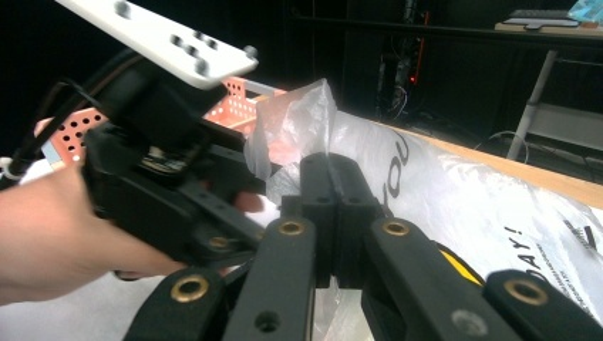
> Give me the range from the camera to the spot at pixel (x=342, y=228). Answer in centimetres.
approximately 8.2cm
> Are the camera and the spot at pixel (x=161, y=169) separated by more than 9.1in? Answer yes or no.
no
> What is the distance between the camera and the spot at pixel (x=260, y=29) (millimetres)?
approximately 1445mm
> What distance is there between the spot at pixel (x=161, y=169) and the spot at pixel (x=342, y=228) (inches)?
approximately 3.4in
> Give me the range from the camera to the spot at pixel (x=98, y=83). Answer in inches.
approximately 4.7in
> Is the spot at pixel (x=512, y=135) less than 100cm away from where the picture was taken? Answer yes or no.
no
